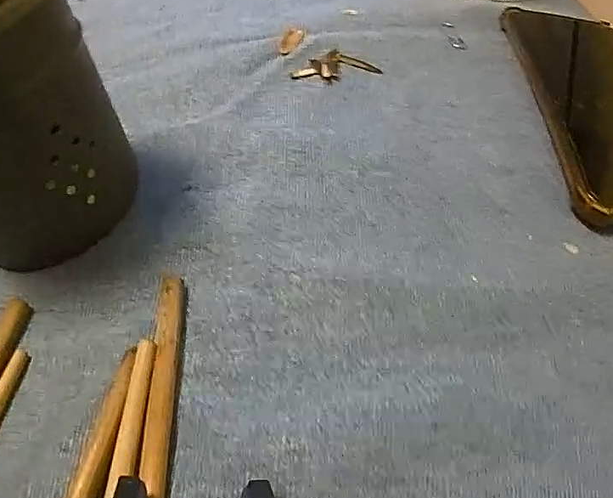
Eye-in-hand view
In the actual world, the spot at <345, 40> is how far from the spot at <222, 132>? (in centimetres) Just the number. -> 9.4
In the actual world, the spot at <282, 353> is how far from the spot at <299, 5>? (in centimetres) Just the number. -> 22.6
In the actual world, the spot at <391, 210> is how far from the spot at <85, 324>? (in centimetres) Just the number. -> 11.0
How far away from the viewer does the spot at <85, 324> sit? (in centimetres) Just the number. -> 15.8
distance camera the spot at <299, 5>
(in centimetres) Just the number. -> 28.9
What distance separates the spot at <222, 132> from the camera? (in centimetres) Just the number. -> 21.4
